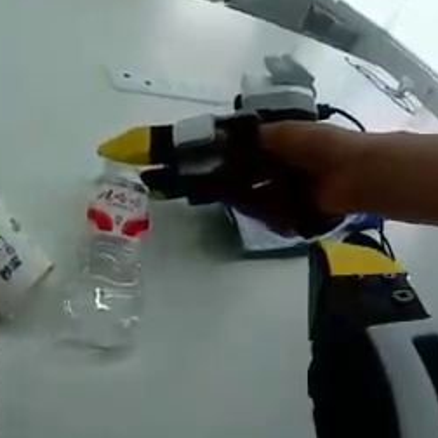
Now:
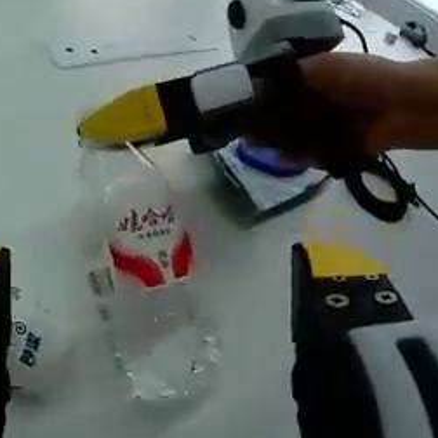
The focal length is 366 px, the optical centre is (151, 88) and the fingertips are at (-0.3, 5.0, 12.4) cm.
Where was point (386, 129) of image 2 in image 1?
[338, 191]
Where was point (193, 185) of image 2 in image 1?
[194, 211]
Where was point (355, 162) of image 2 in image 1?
[318, 221]
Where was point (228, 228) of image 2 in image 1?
[212, 254]
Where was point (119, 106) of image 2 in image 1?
[127, 137]
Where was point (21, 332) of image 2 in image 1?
[8, 252]
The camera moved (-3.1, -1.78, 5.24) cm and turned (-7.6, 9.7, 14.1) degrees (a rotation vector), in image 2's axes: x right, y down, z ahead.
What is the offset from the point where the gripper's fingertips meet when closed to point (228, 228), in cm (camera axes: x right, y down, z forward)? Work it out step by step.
Match in image 1: (212, 254)
Lens distortion: too large to triangulate
Depth ≈ 29.2 cm
Right of the camera ≈ 6.6 cm
Down from the camera ≈ 12.0 cm
Offset = (right, down, depth) - fingertips = (6.6, 12.0, 29.2) - (-0.3, 5.0, 12.4) = (6.9, 7.0, 16.8) cm
Between the fingers? no
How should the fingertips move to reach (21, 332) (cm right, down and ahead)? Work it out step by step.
Match in image 1: (8, 252)
Lens distortion: too large to triangulate
Depth ≈ 13.2 cm
Right of the camera ≈ -5.9 cm
Down from the camera ≈ 11.1 cm
Offset = (right, down, depth) - fingertips = (-5.9, 11.1, 13.2) - (-0.3, 5.0, 12.4) = (-5.6, 6.1, 0.8) cm
Between the fingers? no
